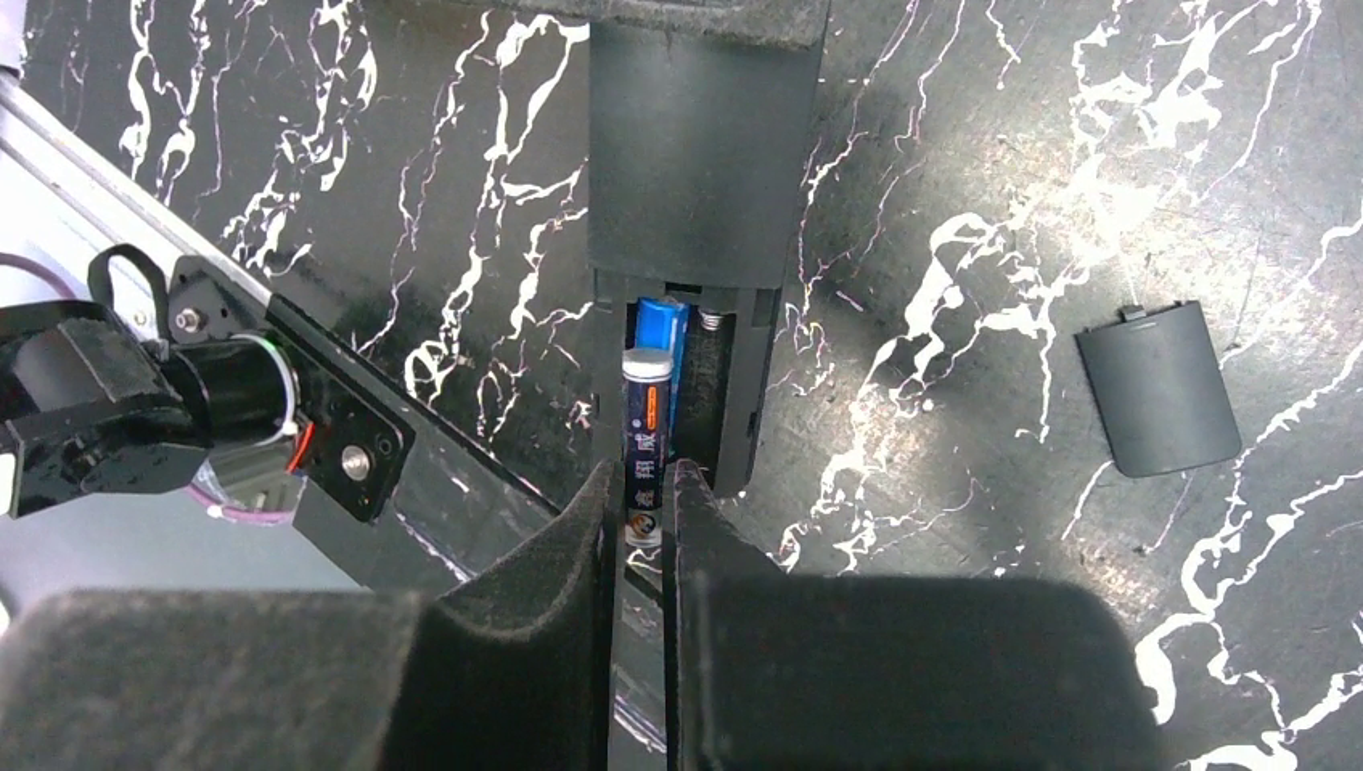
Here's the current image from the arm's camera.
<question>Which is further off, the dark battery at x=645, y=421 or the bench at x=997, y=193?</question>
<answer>the bench</answer>
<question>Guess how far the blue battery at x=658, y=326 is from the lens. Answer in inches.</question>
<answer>5.4 in</answer>
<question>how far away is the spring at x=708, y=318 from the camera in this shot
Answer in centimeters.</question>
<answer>13.7 cm</answer>
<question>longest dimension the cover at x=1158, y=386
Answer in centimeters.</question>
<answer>6.0 cm</answer>
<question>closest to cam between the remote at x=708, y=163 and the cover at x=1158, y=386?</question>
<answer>the remote</answer>
